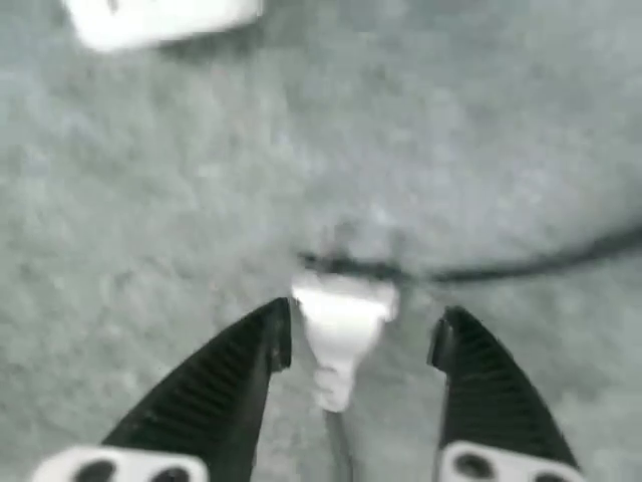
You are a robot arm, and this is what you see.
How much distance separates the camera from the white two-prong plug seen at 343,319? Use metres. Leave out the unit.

0.111

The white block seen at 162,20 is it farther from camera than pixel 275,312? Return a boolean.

False

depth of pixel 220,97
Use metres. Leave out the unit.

0.103

